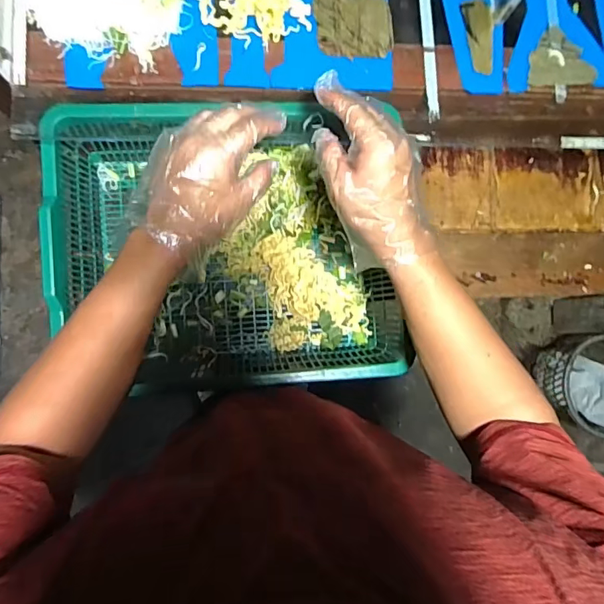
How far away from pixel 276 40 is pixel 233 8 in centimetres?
5.3

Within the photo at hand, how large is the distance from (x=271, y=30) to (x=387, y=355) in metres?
0.38

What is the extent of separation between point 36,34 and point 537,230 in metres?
0.64

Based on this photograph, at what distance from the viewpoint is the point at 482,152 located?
0.67m

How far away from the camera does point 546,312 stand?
5.269ft

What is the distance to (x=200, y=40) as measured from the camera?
1.618ft

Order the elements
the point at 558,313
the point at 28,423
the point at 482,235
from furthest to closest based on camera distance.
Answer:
the point at 558,313 > the point at 482,235 > the point at 28,423

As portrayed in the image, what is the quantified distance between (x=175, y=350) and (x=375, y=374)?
24.7cm

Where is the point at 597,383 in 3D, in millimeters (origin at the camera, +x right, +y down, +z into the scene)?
(867, 239, 1432)

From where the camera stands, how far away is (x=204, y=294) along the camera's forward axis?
0.61 m

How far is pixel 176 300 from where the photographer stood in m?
0.60

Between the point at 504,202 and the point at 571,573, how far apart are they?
0.53 meters

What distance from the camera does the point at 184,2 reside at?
0.49 m

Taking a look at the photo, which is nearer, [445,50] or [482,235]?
[445,50]

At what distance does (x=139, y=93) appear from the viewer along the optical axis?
0.48 m

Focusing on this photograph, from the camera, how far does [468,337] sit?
419mm

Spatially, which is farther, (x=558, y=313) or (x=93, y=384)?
(x=558, y=313)

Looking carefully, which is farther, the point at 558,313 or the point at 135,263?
the point at 558,313

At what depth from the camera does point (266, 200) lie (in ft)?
1.99

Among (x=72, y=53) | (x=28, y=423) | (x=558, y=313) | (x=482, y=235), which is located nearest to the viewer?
(x=28, y=423)

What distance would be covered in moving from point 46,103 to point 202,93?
15.5 centimetres

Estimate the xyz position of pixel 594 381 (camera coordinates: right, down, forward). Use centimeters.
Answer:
(85.6, 23.4, 142.7)

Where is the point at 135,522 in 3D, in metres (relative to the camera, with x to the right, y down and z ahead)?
(-0.089, 0.118, 0.262)
